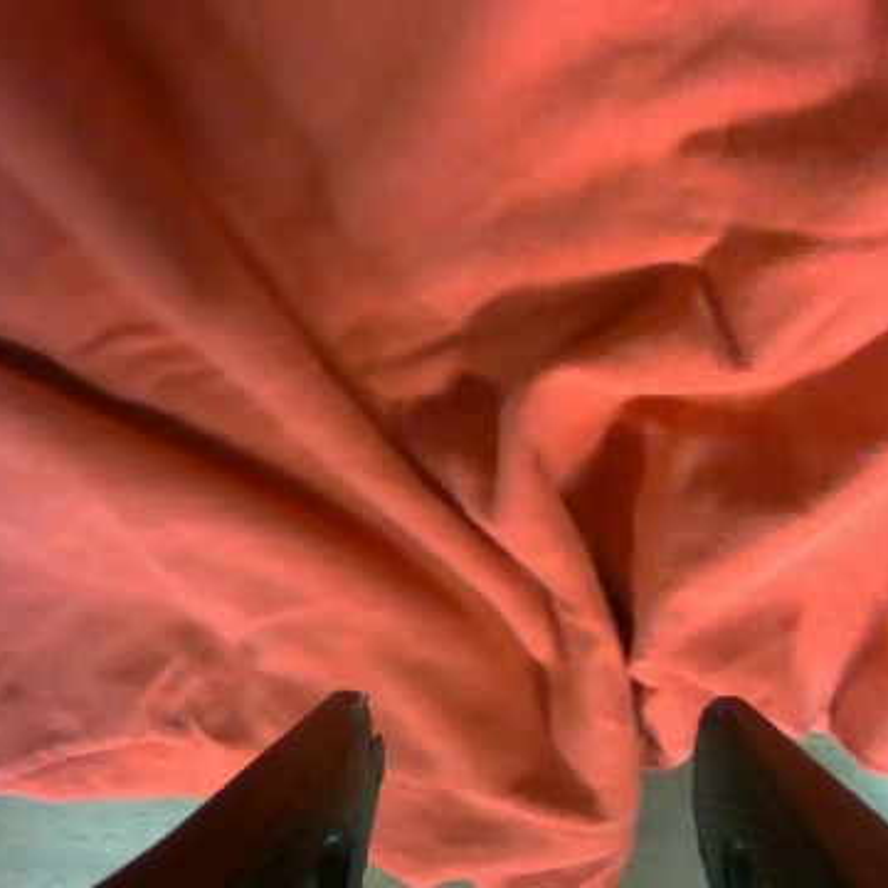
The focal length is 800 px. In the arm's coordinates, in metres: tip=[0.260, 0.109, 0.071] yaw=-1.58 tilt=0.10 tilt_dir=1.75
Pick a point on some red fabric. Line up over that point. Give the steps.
Red fabric: pixel (548, 368)
Where the gripper would land: (574, 444)
Offset right in the picture ≈ -0.005 m
Offset up in the picture ≈ 0.017 m
Picture right, in the arm's axes = (cos(yaw), sin(yaw)) = (cos(-1.58), sin(-1.58)) = (-0.009, -1.000)
Picture up, in the arm's axes = (-sin(yaw), cos(yaw)) = (1.000, -0.009)
Move = offset right × picture right + offset up × picture up = -0.005 × (-0.009, -1.000) + 0.017 × (1.000, -0.009) = (0.017, 0.005) m
Target = tip + move = (0.260, 0.109) + (0.017, 0.005) = (0.277, 0.114) m
Length of the move = √(0.017² + 0.005²) = 0.018 m
Lined up already (within 0.02 m)? 0.018 < 0.02, so yes
